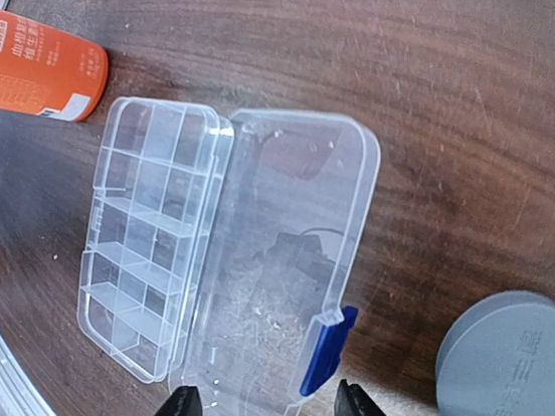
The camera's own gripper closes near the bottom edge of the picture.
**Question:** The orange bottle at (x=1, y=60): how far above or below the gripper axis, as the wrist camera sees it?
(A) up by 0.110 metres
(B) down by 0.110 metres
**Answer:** (A)

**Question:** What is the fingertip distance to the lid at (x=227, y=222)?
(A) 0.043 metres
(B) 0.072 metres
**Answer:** (B)

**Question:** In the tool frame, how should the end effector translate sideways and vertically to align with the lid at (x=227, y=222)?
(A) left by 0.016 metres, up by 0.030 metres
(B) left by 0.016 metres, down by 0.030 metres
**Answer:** (A)

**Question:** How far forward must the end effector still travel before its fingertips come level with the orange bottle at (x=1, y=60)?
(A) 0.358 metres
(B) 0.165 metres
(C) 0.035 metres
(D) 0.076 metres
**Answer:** (D)

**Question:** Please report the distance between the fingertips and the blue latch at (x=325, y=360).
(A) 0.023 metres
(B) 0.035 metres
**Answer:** (A)

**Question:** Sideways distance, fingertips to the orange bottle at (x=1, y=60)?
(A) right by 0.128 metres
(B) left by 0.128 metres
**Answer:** (B)

